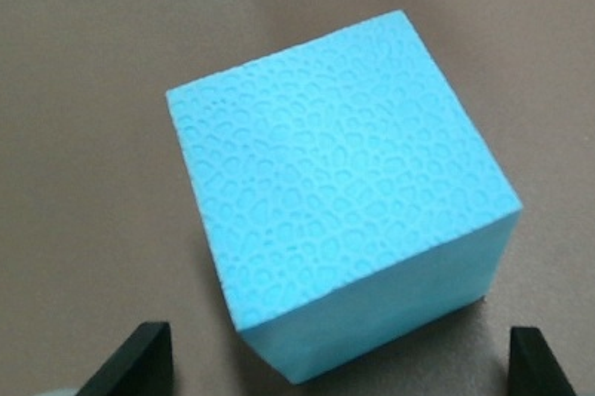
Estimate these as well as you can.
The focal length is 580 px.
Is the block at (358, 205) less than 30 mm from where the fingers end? nope
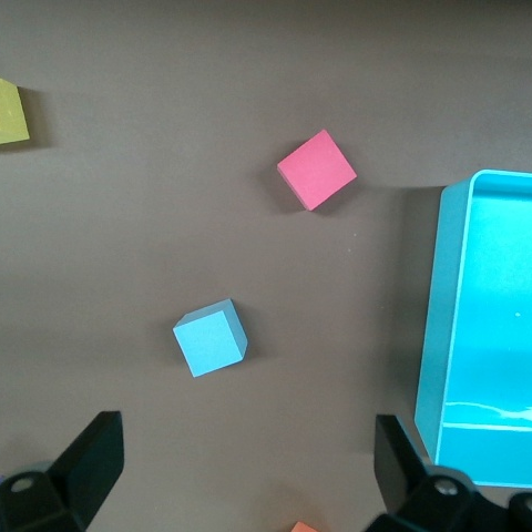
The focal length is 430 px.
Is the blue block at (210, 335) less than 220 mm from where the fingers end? nope
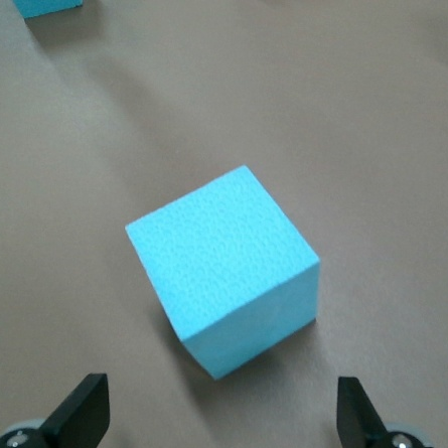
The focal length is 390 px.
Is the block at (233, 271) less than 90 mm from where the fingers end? yep
